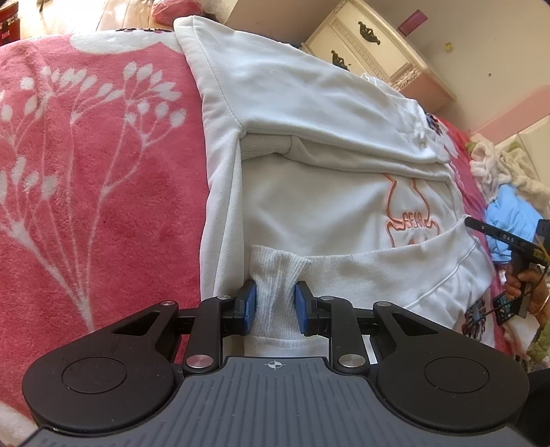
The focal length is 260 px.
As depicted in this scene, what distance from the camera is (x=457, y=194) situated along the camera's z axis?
38.5cm

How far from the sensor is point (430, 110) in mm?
925

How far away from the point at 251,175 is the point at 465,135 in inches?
35.62

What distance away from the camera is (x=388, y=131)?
317 millimetres

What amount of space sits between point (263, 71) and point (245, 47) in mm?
54

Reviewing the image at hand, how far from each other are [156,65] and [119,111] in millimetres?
65

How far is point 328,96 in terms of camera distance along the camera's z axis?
0.880 ft

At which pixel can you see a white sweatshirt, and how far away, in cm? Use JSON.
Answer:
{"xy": [309, 193], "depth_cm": 20.4}

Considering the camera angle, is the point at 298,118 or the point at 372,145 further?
the point at 372,145

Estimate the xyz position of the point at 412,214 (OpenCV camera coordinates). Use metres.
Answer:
(0.167, -0.015, 0.285)

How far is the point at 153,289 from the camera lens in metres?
0.127

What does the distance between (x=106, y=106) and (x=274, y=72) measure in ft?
0.541

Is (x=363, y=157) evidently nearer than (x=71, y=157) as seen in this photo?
No

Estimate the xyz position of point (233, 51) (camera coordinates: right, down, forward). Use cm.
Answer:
(-4.3, -17.8, 21.6)

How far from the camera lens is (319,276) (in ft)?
0.587

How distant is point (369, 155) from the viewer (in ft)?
0.848

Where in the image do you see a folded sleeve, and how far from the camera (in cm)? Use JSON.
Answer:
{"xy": [303, 100], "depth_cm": 23.2}

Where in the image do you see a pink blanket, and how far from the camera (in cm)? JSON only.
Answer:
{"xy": [96, 179], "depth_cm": 12.5}

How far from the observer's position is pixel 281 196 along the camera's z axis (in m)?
0.188

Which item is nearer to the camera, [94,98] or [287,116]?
[94,98]
